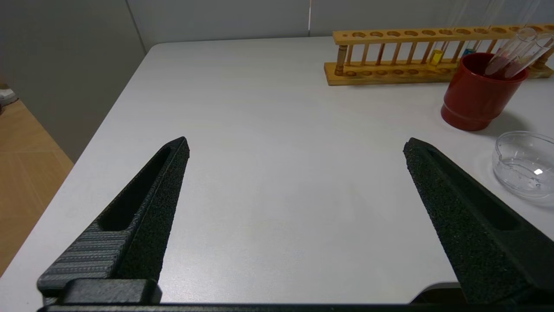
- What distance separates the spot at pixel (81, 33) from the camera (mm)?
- roughly 535 mm
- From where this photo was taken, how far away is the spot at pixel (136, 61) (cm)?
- roughly 58.5 cm
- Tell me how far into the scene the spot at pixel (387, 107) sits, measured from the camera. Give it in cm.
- roughly 40.1 cm
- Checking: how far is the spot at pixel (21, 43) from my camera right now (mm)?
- roughly 563 mm
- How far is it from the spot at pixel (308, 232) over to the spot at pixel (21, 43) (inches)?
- roughly 27.2 in
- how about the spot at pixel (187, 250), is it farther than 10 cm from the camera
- yes
